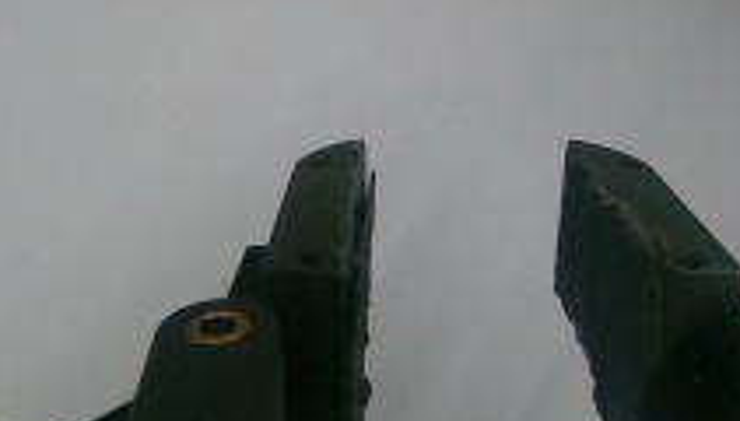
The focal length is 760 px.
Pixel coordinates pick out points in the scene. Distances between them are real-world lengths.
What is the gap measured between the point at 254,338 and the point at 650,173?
2.12 inches

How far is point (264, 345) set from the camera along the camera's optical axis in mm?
71

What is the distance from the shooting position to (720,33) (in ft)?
0.803

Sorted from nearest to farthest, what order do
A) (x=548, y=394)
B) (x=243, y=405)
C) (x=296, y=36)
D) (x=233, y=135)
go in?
(x=243, y=405)
(x=548, y=394)
(x=233, y=135)
(x=296, y=36)

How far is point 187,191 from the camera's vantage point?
0.673ft

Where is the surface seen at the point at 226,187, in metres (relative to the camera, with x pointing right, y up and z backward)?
(-0.038, 0.006, -0.207)

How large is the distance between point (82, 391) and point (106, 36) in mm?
111

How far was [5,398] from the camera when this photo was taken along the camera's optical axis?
0.573 ft

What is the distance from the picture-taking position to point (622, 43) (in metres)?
0.240

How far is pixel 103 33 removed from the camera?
0.235 m

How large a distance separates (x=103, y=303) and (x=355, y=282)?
122mm

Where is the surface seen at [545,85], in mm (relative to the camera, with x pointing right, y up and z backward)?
(54, 38, -229)

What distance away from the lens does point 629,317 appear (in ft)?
0.269

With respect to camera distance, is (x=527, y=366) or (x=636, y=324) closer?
(x=636, y=324)

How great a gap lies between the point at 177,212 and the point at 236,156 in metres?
0.023

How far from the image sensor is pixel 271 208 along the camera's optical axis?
0.203 m

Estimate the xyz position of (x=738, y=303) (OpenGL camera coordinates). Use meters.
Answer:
(0.037, -0.009, -0.075)

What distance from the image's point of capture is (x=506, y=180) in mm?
210

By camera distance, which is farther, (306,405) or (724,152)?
(724,152)

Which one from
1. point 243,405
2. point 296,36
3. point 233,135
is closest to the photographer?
point 243,405

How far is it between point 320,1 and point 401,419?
0.137m

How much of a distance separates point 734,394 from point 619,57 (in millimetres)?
183

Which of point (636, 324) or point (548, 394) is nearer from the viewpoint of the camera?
point (636, 324)
